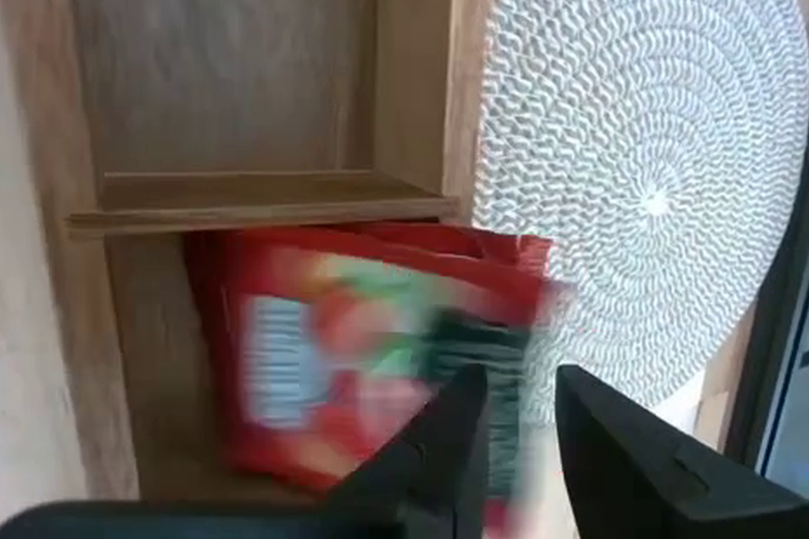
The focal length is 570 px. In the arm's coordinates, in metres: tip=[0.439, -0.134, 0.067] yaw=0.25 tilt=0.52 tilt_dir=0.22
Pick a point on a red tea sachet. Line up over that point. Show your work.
Red tea sachet: pixel (354, 362)
Where the gripper would land: (522, 383)
Error right in the picture ≈ -0.026 m
Error up in the picture ≈ 0.000 m
Picture right, in the arm's axes = (cos(yaw), sin(yaw)) = (cos(0.25), sin(0.25)) = (0.969, 0.247)
Picture up, in the arm's axes = (-sin(yaw), cos(yaw)) = (-0.247, 0.969)
Move = error right × picture right + error up × picture up = -0.026 × (0.969, 0.247) + 0.000 × (-0.247, 0.969) = (-0.025, -0.006) m
Goal = tip + move = (0.439, -0.134) + (-0.025, -0.006) = (0.414, -0.140) m
Distance to move = √((-0.025)² + (-0.006)²) = 0.026 m
Already lined up (within 0.02 m)? 0.026 ≥ 0.02, so no
